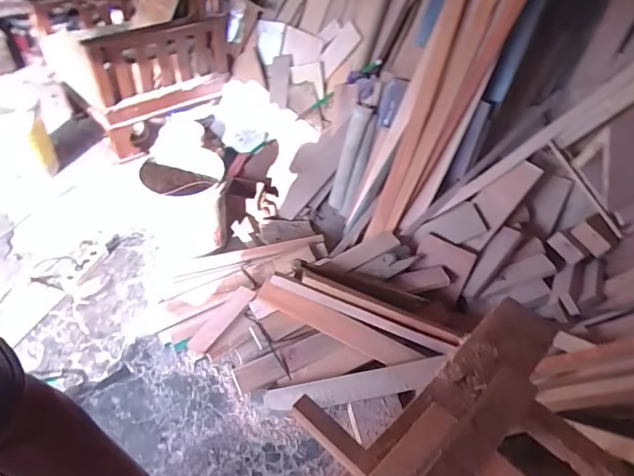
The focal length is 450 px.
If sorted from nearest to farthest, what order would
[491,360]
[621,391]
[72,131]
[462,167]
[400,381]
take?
[491,360] < [621,391] < [400,381] < [462,167] < [72,131]

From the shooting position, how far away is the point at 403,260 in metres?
1.661

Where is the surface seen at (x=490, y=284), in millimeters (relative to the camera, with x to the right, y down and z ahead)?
(634, 169, 1639)

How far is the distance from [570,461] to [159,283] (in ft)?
4.639

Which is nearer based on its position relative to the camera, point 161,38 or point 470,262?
point 470,262

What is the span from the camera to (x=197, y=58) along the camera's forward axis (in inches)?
89.47

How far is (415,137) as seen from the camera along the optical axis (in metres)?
1.784

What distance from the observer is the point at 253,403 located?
4.517 ft

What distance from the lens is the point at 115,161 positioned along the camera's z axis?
7.246 feet

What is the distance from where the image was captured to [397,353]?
4.694 feet

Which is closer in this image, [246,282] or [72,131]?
[246,282]

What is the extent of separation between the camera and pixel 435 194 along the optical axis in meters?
1.790

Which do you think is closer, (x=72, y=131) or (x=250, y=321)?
(x=250, y=321)

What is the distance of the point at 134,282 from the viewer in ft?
5.583

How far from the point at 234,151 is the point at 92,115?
0.671 m

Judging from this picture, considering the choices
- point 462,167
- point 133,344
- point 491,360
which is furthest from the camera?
point 462,167

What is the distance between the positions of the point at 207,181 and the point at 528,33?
1.296 metres

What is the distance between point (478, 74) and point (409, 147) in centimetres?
36.0

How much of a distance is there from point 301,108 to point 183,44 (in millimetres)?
619

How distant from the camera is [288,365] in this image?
4.757ft

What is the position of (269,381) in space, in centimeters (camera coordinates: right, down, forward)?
(-15.0, 45.9, 142.6)

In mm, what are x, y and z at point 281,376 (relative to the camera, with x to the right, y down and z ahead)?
(-114, 441, 1427)

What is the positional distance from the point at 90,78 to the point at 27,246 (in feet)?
2.525
